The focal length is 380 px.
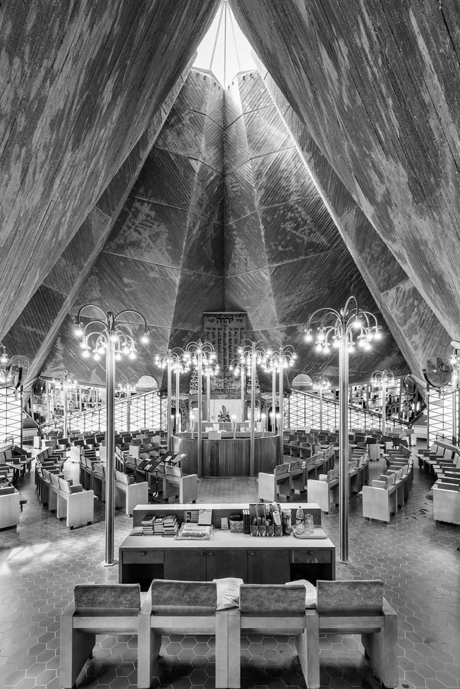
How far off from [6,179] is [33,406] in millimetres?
25335

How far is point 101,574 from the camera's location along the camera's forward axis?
6125 mm

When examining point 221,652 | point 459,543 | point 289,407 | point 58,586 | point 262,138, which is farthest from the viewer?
point 289,407

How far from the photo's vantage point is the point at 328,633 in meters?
3.91

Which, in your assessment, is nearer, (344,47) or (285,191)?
(344,47)

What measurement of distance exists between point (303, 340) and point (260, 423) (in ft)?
18.5

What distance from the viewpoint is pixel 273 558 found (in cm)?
514

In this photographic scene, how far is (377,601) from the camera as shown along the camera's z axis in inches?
154

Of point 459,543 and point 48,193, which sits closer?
point 48,193

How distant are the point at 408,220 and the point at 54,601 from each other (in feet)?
24.3

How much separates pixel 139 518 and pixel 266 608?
18.4 ft

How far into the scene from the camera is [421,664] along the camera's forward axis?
4.10 meters

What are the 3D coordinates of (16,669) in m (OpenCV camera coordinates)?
(-2.29, 3.48, 4.01)

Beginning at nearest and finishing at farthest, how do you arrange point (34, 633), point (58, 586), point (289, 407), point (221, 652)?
point (221, 652) < point (34, 633) < point (58, 586) < point (289, 407)

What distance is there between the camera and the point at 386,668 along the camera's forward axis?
3.73 metres

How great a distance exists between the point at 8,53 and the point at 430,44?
3033 mm

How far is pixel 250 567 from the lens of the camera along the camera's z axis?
16.8 ft

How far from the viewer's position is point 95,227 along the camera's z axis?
14688 mm

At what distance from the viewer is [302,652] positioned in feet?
12.8

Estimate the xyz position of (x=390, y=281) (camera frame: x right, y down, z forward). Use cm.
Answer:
(622, -244, 1467)

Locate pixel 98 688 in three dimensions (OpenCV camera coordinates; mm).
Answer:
(-1309, 3435, 3743)

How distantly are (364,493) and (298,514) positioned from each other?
11.8 ft

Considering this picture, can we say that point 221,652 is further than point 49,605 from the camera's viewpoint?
No
